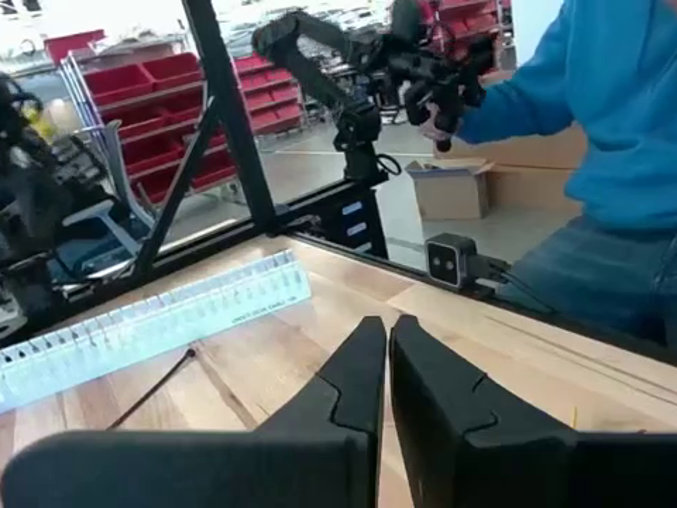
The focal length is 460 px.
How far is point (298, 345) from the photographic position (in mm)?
444

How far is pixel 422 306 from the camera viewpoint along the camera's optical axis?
0.450 metres

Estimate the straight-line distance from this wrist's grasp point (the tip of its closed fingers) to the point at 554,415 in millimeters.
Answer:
237

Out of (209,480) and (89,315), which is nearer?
(209,480)

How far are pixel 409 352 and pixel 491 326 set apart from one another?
0.333 m

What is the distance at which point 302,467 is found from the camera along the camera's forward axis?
3.5 cm

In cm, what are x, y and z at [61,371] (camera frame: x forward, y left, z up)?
(47.1, 28.5, -12.1)

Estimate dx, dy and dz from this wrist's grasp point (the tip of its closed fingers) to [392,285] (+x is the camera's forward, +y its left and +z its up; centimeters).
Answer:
(39.7, -4.8, -1.5)

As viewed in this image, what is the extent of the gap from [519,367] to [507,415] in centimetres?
30.7

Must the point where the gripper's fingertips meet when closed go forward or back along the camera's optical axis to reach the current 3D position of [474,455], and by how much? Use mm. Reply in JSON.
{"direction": "back", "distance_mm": 54}

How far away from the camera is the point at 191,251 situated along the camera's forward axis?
749mm

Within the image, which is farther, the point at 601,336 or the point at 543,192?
the point at 543,192

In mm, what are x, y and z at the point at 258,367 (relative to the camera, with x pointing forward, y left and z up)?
(425, 74, -106)

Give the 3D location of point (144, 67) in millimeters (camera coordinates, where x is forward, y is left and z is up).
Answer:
(2881, 1217, 1174)

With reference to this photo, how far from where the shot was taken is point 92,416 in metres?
0.417

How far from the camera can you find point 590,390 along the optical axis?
0.989ft

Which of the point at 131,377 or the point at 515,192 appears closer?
the point at 131,377

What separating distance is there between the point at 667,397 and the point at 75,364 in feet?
1.693

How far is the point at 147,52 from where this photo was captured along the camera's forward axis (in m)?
3.010

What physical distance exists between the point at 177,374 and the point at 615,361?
38.1 centimetres

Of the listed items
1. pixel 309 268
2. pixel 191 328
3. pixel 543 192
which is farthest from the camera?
pixel 543 192

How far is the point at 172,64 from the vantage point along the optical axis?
2.969 meters

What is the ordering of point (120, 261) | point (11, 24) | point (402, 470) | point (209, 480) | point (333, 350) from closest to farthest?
1. point (209, 480)
2. point (402, 470)
3. point (333, 350)
4. point (120, 261)
5. point (11, 24)

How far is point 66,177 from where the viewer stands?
0.465 m

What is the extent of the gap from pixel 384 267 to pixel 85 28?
3.292 meters

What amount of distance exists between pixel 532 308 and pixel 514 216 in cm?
237.2

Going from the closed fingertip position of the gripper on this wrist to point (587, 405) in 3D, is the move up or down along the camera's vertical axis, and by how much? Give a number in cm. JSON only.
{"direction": "down", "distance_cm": 7.8}
